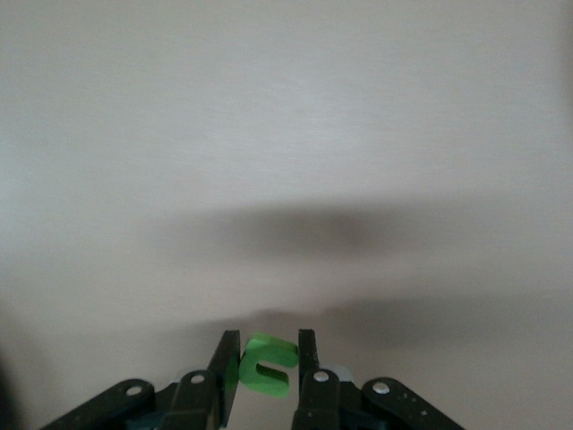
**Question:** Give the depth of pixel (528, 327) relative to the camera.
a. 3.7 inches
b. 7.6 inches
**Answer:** b

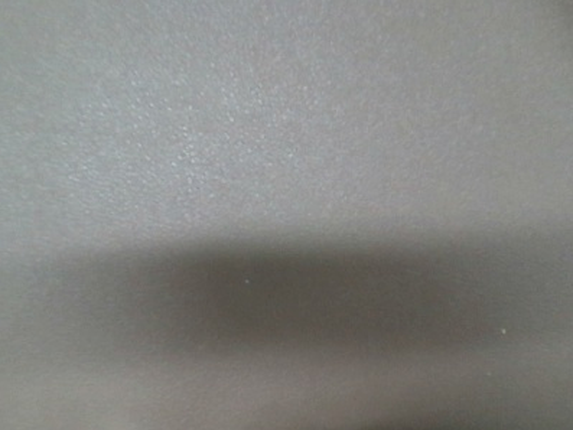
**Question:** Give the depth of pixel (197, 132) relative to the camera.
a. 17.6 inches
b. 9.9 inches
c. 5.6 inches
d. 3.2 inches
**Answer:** c

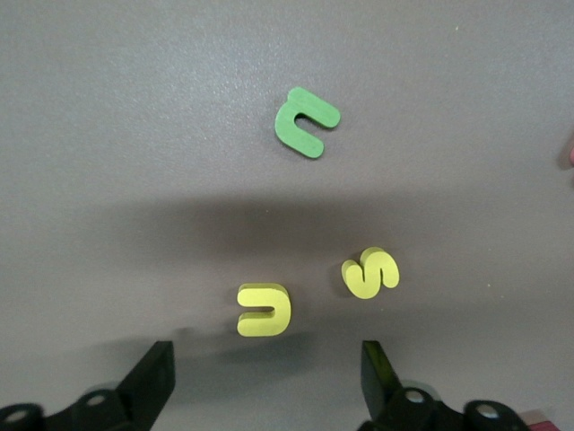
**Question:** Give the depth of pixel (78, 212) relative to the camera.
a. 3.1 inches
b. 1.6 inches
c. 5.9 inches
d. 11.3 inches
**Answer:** c

